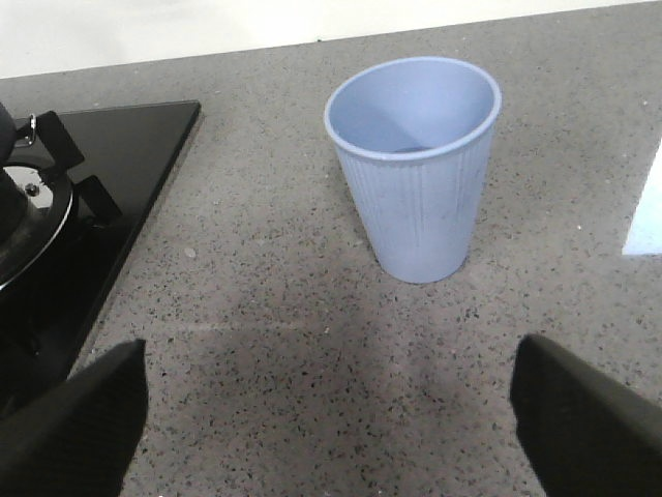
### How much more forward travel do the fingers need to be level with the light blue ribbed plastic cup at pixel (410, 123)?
7.4in

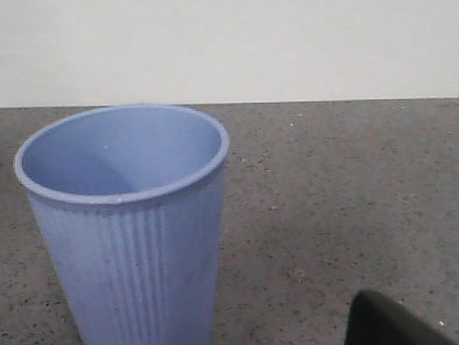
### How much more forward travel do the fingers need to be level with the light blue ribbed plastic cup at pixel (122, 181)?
5.9in

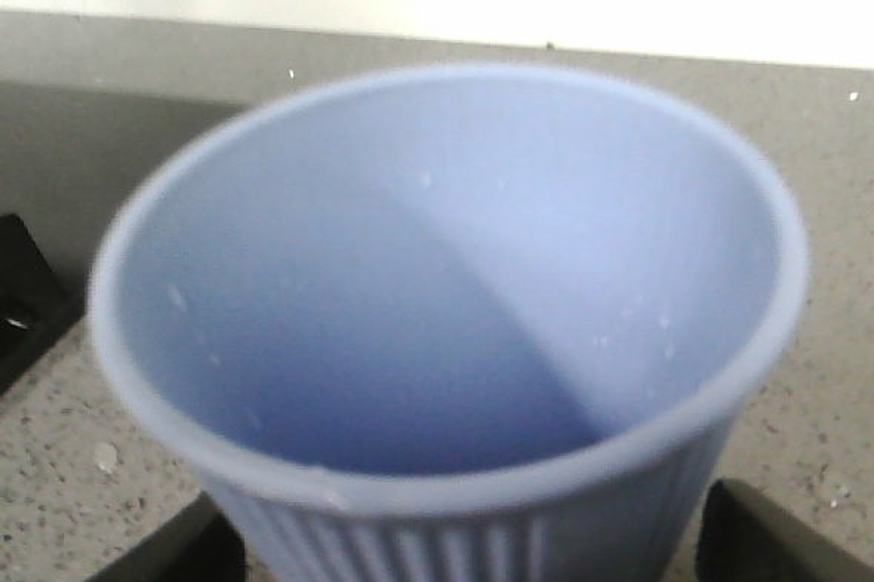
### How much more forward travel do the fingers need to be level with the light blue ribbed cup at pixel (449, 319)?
1.3in

